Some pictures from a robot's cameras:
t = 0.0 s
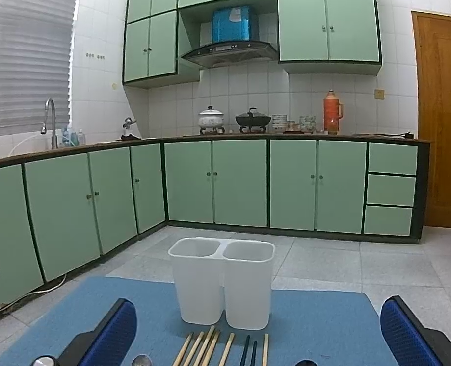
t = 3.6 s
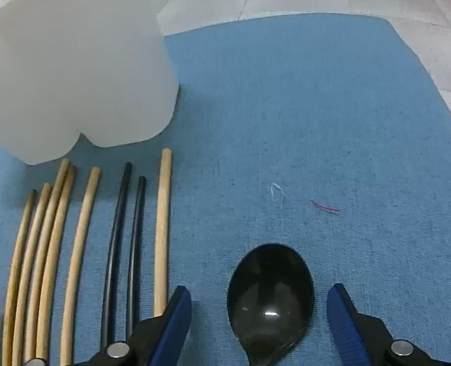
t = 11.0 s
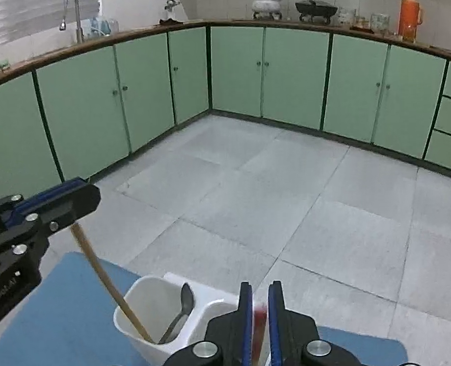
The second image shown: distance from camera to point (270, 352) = 10 cm
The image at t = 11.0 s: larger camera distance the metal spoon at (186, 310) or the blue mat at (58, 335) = the blue mat
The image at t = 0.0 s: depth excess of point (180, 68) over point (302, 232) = 35 cm
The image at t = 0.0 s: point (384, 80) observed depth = 232 cm
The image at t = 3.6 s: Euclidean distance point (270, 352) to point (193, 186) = 9 cm
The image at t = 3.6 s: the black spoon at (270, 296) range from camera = 11 cm
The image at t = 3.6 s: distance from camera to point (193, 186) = 16 cm
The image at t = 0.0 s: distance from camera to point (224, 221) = 251 cm
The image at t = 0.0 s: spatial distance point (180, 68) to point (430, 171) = 247 cm
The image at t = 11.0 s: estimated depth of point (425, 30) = 167 cm
